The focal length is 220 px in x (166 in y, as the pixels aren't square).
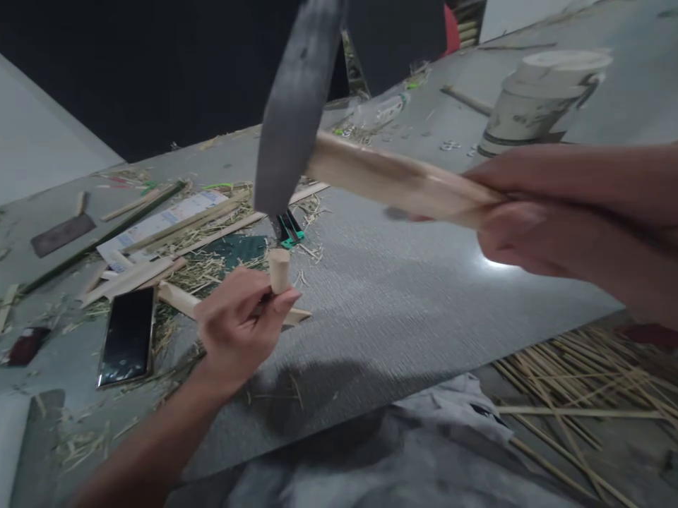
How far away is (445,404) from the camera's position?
33.9 centimetres

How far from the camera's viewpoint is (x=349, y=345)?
0.276 m

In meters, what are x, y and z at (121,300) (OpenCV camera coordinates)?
(-0.353, 0.099, 0.327)

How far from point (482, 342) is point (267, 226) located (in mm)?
383

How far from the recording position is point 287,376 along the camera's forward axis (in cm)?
26.0

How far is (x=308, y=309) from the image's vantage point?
307mm

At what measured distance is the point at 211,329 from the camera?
0.505 feet

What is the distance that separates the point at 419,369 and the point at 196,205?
0.534 m

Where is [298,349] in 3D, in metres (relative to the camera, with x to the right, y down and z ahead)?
(-0.052, 0.160, 0.278)

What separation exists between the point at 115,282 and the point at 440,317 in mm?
523

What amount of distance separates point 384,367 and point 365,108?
0.693 metres

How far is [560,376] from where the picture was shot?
0.913 meters

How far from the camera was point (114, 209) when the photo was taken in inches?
19.19

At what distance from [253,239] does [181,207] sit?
0.224 meters

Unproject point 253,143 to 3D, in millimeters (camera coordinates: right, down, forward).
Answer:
(-236, -404, 591)

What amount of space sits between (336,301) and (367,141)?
504mm

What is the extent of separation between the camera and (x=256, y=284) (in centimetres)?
16.7

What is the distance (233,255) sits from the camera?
1.217 ft
